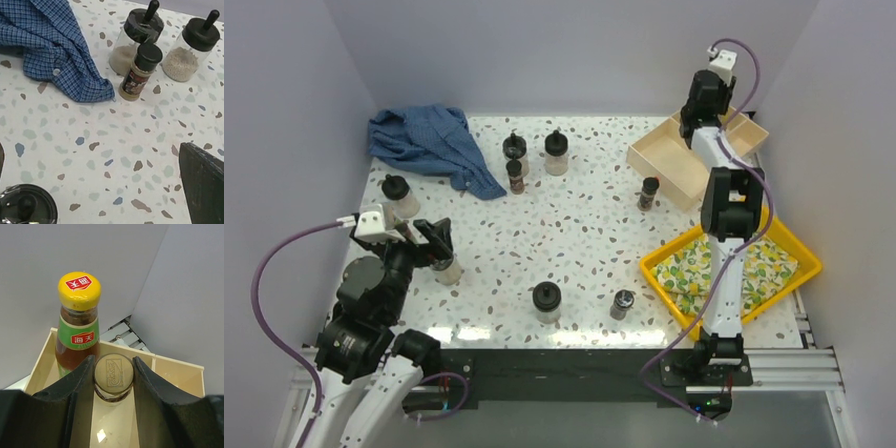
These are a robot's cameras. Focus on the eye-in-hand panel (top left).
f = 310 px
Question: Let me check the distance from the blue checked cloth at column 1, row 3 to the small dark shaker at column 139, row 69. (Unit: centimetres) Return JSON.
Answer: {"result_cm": 24.8}

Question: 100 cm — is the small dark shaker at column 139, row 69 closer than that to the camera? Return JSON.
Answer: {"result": true}

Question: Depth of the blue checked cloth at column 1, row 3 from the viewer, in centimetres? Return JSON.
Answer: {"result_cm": 48.0}

